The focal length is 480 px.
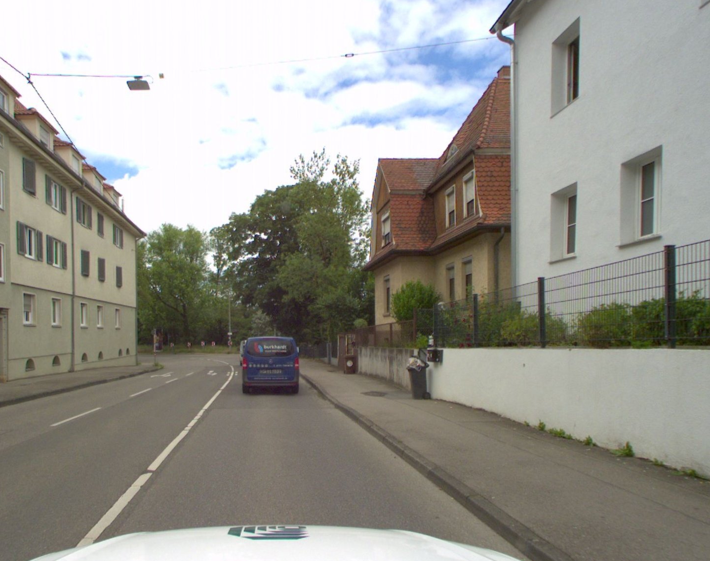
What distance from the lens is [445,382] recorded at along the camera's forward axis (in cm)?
1225

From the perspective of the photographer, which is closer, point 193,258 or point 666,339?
point 666,339

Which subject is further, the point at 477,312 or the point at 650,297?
the point at 477,312

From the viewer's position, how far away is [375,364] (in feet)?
63.3

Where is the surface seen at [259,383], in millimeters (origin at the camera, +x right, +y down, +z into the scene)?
(-2931, 3093, 14106)

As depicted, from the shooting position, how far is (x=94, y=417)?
30.5ft

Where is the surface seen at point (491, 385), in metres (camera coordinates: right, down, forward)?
(2.59, 2.08, 9.99)

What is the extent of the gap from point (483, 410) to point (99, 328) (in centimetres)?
2625

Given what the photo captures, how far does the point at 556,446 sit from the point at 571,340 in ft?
7.17

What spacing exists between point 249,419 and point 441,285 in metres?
12.5

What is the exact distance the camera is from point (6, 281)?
1695cm

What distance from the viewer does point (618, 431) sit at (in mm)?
6621

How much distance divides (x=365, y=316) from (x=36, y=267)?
1756 cm

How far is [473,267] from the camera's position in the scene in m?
17.7

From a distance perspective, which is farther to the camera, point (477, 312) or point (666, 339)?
point (477, 312)

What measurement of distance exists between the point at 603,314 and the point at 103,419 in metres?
9.16

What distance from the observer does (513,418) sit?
901cm

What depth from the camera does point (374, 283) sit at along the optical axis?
2868 centimetres

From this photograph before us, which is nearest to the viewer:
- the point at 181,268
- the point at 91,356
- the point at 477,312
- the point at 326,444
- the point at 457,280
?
the point at 326,444

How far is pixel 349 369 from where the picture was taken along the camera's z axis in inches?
910

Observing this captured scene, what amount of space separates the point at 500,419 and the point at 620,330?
2500 mm

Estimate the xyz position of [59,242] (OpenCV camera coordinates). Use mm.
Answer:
(-15344, -2082, 22826)

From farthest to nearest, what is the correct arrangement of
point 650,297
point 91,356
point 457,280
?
point 91,356
point 457,280
point 650,297
